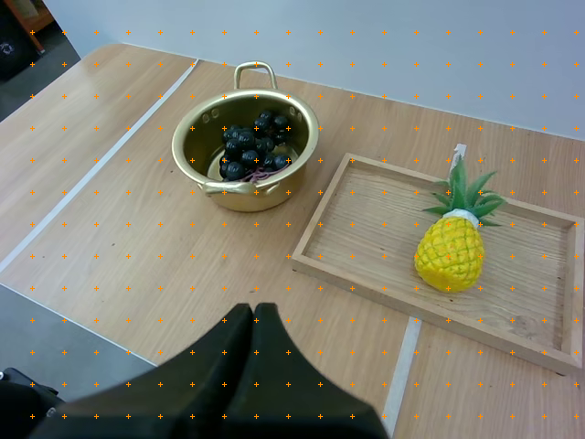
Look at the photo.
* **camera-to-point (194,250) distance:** 40cm
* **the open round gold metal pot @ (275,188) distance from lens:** 37cm
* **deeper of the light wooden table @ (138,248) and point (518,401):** the light wooden table @ (138,248)
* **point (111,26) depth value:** 64cm
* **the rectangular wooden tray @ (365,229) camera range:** 39cm
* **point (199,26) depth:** 56cm
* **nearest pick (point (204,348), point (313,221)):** point (204,348)
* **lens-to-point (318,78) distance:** 55cm
